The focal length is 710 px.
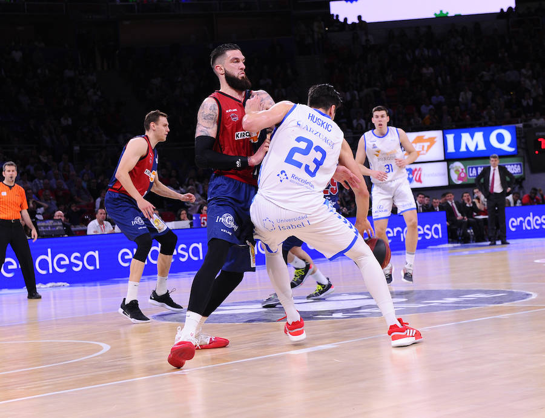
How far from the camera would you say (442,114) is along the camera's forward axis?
974 inches

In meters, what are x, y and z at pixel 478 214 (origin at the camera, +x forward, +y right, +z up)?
(19.95, 5.78, -0.16)

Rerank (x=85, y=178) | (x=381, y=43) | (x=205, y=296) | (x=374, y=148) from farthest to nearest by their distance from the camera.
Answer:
(x=381, y=43), (x=85, y=178), (x=374, y=148), (x=205, y=296)

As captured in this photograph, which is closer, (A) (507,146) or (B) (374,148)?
(B) (374,148)

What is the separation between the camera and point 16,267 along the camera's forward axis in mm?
12688

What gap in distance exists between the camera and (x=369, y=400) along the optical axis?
307 centimetres

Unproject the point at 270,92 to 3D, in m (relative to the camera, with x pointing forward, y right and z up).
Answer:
(25.38, -0.05, 4.16)

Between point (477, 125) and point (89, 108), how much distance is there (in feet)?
42.1

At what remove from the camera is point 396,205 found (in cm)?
940

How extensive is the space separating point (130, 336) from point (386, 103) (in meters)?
20.9

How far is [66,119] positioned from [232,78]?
59.1ft

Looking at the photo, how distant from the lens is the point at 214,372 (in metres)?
4.01

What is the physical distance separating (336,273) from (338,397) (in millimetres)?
8251

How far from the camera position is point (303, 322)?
494 centimetres

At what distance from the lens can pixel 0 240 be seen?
1039 cm

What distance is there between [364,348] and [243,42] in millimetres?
23880

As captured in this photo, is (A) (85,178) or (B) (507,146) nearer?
(A) (85,178)

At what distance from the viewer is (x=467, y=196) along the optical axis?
2006 cm

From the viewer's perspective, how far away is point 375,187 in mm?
9594

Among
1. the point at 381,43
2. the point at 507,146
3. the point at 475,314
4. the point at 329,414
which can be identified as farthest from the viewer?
the point at 381,43

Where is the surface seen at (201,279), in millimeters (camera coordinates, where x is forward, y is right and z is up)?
(4418, -438, -438)

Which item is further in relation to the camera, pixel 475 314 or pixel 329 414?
pixel 475 314

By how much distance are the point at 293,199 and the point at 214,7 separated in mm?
23904
